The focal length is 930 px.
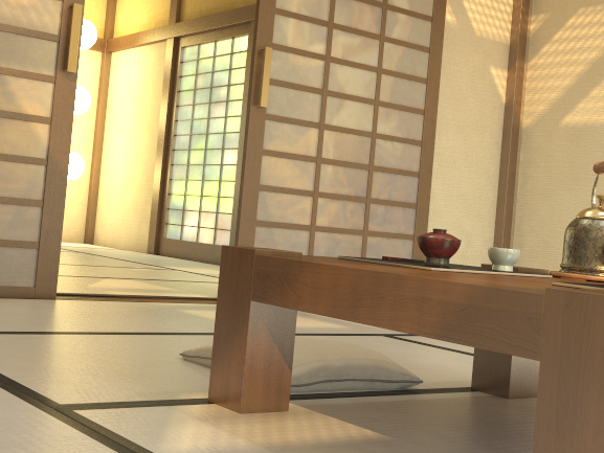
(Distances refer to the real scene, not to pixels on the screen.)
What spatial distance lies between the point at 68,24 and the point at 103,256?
4.16m

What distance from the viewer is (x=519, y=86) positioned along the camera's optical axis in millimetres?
5923

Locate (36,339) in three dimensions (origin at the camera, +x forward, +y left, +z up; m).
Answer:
(2.75, 0.79, -0.34)

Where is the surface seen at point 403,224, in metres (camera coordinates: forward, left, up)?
(5.31, -0.57, 0.01)

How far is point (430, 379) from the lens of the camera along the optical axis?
2.74m

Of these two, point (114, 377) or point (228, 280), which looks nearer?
point (228, 280)

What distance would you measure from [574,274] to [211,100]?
22.6 feet

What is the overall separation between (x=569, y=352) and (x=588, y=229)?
951 mm

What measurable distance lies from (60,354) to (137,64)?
7892mm

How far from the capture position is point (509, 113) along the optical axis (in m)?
5.92

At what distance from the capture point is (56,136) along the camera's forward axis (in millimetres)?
3969

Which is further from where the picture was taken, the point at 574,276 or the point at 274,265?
the point at 574,276

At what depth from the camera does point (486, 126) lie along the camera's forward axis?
5851mm

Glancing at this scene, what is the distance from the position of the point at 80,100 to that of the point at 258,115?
5541 millimetres

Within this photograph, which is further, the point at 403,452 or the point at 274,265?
the point at 274,265

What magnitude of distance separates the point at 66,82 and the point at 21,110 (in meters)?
0.24

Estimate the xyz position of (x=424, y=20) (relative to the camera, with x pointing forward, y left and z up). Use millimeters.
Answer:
(5329, -701, 1184)

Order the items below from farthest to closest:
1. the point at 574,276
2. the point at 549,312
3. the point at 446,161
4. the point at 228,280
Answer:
the point at 446,161 > the point at 574,276 > the point at 228,280 > the point at 549,312

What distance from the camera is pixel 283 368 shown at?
2.04 meters

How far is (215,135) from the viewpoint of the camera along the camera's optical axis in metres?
8.75

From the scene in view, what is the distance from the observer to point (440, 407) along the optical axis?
2294 millimetres

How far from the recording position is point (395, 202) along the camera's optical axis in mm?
5253

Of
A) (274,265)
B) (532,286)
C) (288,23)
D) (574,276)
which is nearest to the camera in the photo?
(532,286)
